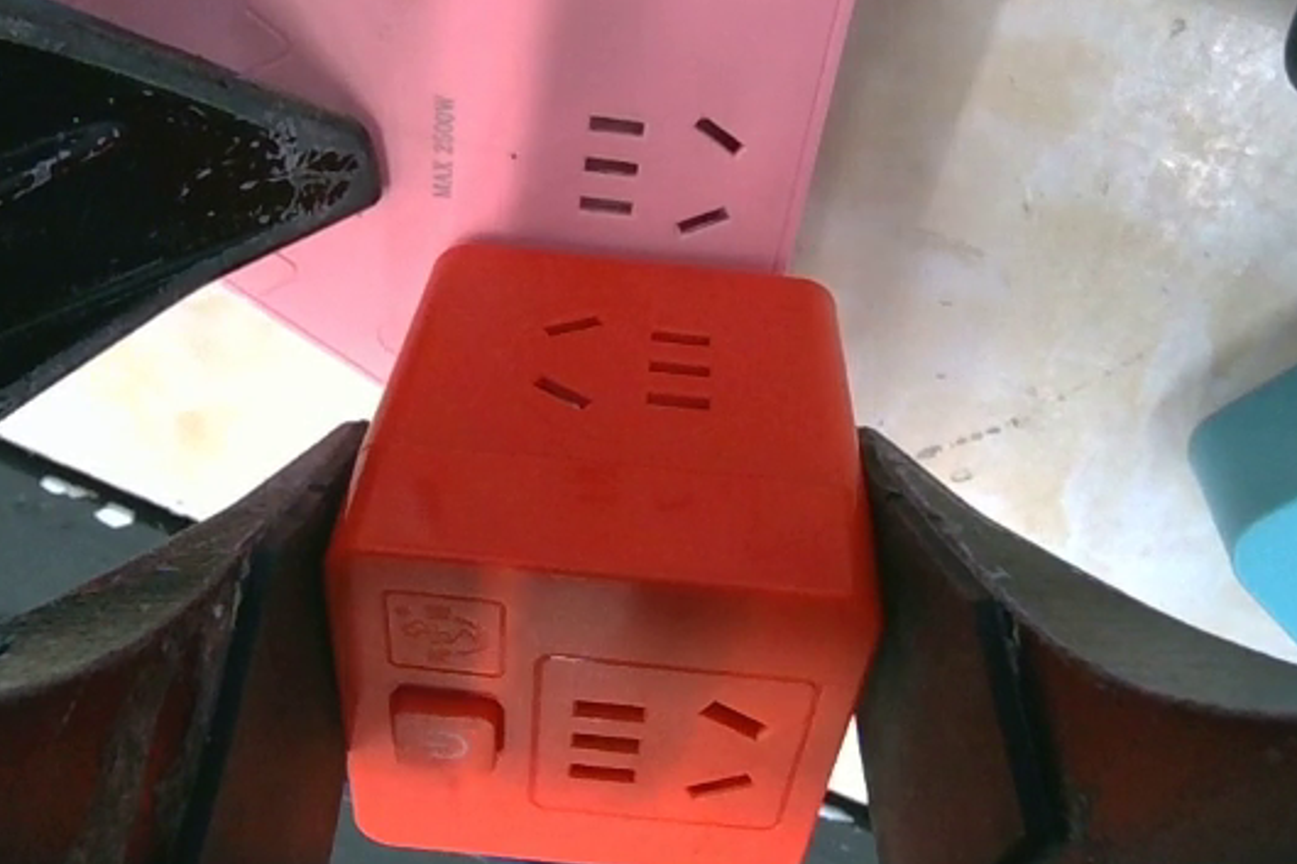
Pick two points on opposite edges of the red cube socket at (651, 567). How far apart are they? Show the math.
Actual size ~ 5.5 cm
Endpoints: (336, 534), (874, 591)
Size in the image = sqrt((874 - 336)**2 + (591 - 534)**2) = 541 px
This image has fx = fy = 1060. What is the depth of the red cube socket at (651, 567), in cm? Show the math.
Depth = focal length * actual size / size in the image = 1060 * 5.5 / 541 = 10.8 cm
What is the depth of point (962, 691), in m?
0.09
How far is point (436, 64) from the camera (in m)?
0.14
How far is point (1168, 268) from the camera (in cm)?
17.8
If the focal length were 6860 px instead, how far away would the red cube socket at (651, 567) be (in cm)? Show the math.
Depth = focal length * actual size / size in the image = 6860 * 5.5 / 541 = 69.7 cm
